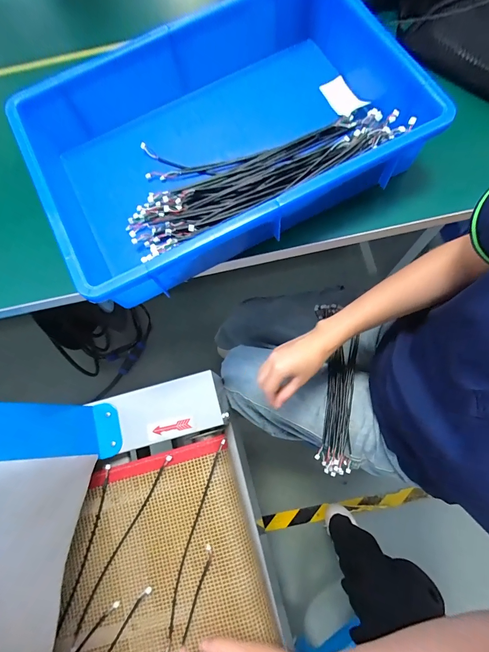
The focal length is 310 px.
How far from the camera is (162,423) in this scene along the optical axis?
17.93 inches

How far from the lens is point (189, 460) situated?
1.458 feet

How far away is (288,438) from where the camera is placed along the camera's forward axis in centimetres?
56.6

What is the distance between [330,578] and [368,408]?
68.2 centimetres

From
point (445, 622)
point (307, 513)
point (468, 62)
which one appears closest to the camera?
point (445, 622)

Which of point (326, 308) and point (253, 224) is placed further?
point (326, 308)

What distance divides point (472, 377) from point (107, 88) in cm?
55.0

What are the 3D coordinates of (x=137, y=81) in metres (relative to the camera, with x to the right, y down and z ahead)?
(-0.139, -0.317, 0.433)

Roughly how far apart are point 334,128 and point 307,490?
91.6cm

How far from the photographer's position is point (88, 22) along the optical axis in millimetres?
828

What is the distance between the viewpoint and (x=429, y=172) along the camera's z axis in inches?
15.54

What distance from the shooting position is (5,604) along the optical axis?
0.947 ft

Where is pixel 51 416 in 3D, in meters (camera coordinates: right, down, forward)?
(-0.238, 0.115, 0.380)

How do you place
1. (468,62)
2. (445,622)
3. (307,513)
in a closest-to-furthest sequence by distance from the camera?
(445,622) → (468,62) → (307,513)

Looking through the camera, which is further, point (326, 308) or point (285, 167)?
point (326, 308)

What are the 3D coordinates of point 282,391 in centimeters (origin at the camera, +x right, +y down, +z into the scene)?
(5.5, 9.5, 42.6)

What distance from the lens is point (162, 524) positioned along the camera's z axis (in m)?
0.426

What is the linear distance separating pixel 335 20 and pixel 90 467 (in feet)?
2.242

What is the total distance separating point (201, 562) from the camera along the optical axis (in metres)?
0.406

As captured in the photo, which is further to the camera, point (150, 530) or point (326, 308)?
point (326, 308)

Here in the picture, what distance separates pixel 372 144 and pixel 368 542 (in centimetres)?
74.8

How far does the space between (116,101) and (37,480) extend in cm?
48.8

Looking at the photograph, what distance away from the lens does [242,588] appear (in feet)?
1.293
